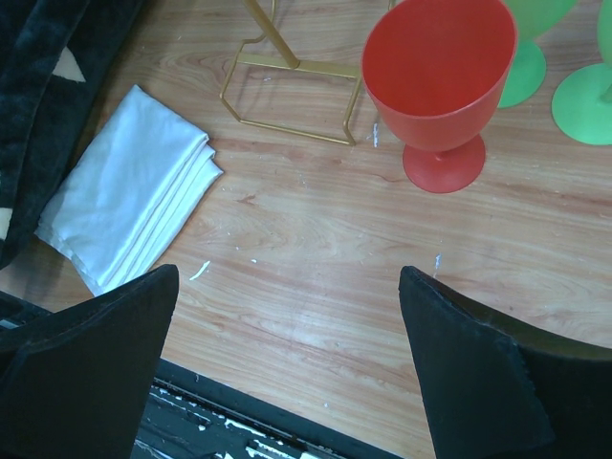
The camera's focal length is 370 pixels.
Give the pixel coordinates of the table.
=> (316, 240)
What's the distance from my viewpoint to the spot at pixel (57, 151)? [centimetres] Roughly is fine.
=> ~48 centimetres
